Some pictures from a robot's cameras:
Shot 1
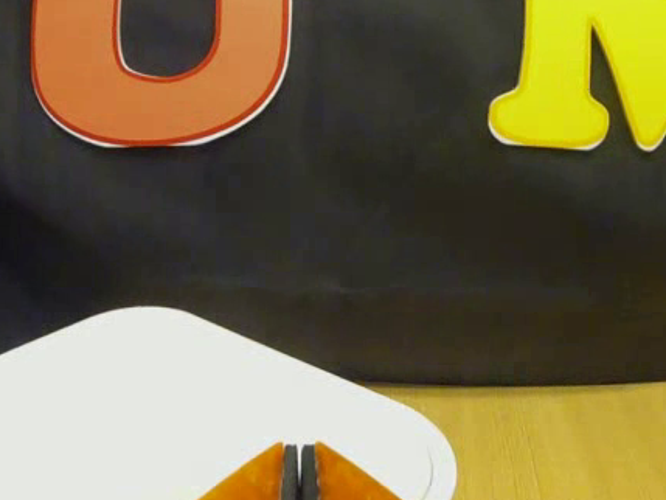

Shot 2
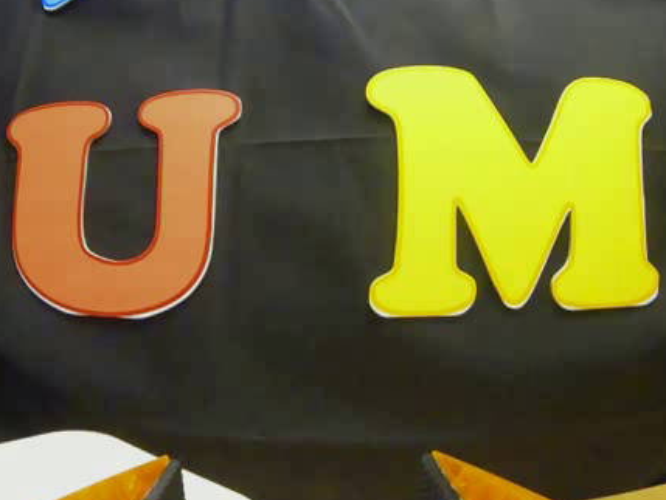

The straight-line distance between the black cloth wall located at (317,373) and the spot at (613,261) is 35.2 centimeters.
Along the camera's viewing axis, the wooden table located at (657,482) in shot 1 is 37.2 centimeters out.
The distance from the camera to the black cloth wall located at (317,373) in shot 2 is 50.1 centimeters.
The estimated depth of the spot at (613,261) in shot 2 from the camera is 48.4 centimeters.
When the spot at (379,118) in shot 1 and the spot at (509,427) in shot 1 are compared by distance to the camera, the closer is the spot at (379,118) in shot 1.
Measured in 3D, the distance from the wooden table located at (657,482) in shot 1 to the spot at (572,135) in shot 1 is 39.6 centimeters.
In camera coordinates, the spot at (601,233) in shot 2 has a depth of 48.5 centimeters.
